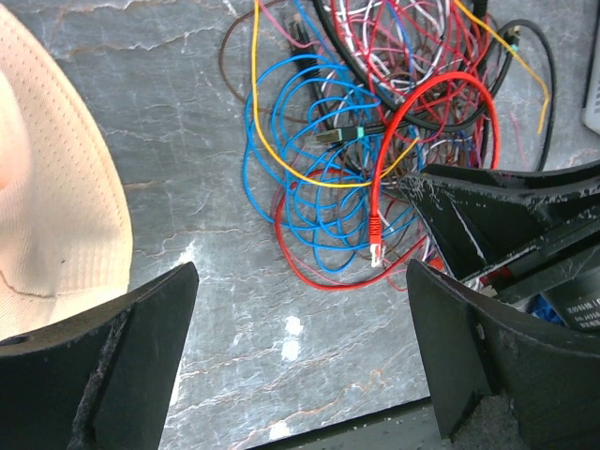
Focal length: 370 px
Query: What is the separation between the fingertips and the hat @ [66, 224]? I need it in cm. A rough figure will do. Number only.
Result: 11
